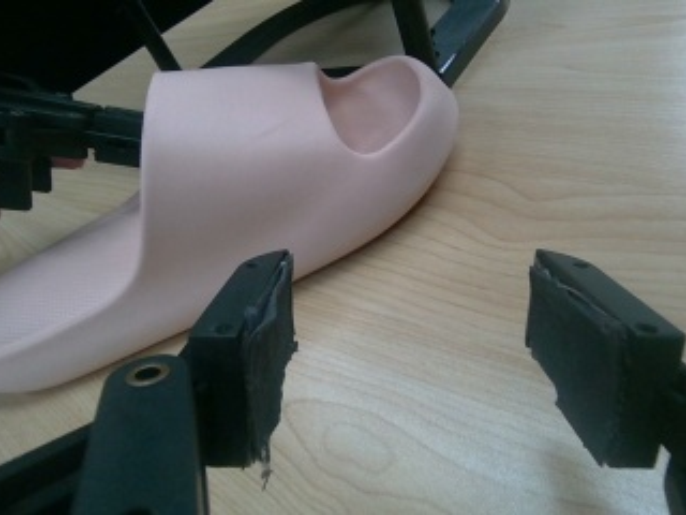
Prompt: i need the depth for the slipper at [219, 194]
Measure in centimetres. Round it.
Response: 18 cm.

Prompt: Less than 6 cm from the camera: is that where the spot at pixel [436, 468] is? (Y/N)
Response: N.

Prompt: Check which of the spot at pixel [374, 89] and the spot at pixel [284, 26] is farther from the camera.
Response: The spot at pixel [284, 26].

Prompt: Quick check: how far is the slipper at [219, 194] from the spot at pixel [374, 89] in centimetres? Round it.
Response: 10 cm.

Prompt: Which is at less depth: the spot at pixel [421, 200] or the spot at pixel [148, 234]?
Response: The spot at pixel [148, 234].

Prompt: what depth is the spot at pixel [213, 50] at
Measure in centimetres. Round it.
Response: 52 cm.

